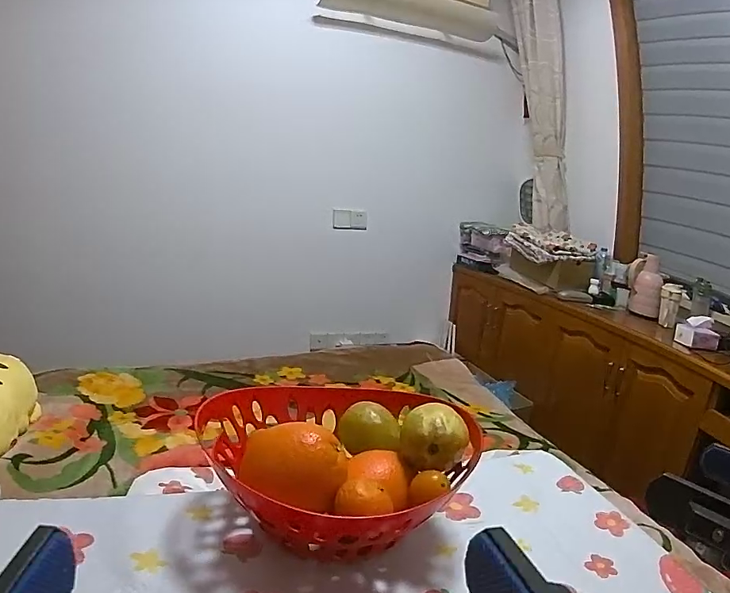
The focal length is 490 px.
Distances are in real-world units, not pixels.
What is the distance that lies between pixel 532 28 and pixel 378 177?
1.16 meters

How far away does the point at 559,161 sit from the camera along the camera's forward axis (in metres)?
2.22

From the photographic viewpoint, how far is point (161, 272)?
2039mm

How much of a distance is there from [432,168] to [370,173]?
34.1 cm

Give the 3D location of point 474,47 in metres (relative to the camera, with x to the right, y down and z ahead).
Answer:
(0.640, -1.372, 2.375)

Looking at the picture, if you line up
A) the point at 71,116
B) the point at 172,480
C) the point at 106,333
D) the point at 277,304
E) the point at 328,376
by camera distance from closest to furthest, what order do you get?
the point at 172,480
the point at 328,376
the point at 71,116
the point at 106,333
the point at 277,304

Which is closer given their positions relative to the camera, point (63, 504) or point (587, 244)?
point (63, 504)

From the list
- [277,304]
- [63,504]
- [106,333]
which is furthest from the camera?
[277,304]

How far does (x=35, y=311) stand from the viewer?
6.011 ft

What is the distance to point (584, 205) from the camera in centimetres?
218.9

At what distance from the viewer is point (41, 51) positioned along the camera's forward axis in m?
1.61

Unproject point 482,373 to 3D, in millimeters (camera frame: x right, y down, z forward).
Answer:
(566, 349, 2274)

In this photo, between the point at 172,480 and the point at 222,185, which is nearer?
the point at 172,480

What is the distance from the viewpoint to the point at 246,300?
87.35 inches

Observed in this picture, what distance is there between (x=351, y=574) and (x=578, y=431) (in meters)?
1.62

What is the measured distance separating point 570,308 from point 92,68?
2.18 m

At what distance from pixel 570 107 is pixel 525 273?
3.159 ft

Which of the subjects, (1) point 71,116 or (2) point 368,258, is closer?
(1) point 71,116

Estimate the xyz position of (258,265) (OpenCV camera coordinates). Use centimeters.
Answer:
(-48.2, -14.5, 220.3)

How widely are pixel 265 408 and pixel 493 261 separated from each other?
198.5 cm

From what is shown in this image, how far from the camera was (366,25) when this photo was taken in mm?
2147

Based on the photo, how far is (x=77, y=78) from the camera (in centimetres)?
170.7

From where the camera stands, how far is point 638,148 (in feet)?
6.21
